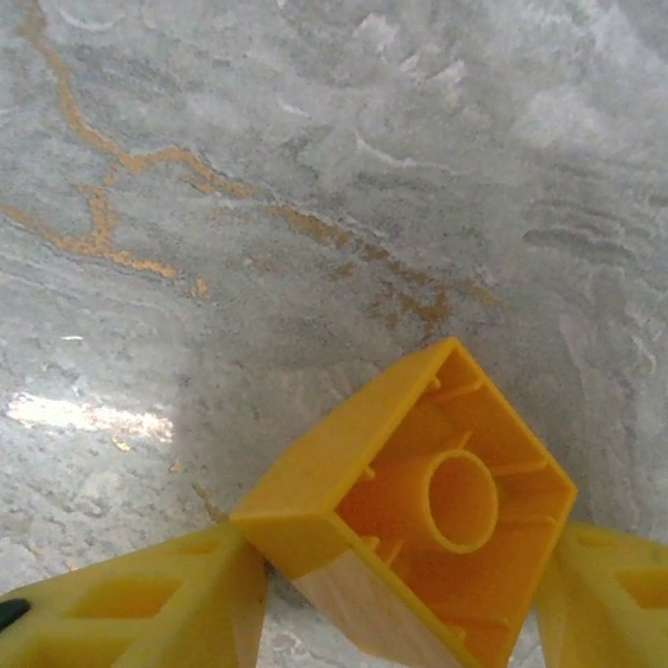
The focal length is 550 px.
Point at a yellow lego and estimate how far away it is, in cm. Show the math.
Location: (414, 514)
Opposite edges: (332, 414), (515, 638)
Span in pixels = √((515 − 332)² + (638 − 414)²) = 289 px
Actual span ≈ 4.0 cm
Distance = focal length × actual span ÷ span in pixels = 550 × 4.0 ÷ 289 = 7.6 cm
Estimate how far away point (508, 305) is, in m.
0.084
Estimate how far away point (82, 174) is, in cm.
7.8
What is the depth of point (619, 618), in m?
0.059
